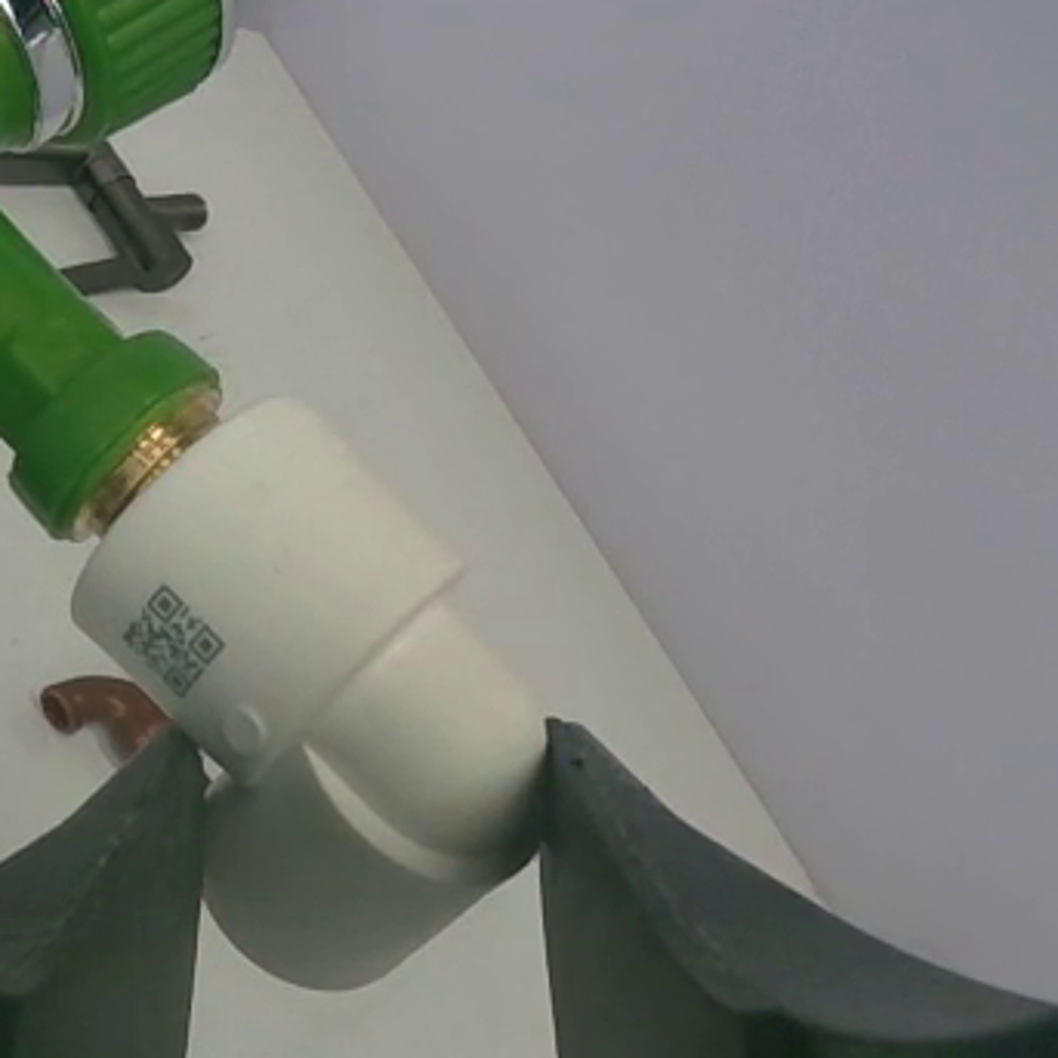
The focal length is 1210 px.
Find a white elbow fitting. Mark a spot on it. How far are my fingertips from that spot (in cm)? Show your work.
Where the fingertips would meet: pixel (374, 752), depth ≈ 14.9 cm
White elbow fitting: pixel (269, 593), depth ≈ 12.7 cm
Ahead = object depth − fingertip depth = 12.7 − 14.9 = -2.2 cm
Right of the fingertips ≈ -1.1 cm
Down from the fingertips ≈ -1.9 cm
Distance = √(ahead² + right² + down²) = √((-2.2)² + (-1.1)² + (-1.9)²) = 3.1 cm
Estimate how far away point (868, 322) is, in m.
0.637
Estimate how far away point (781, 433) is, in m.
0.680
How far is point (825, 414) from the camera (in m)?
0.663
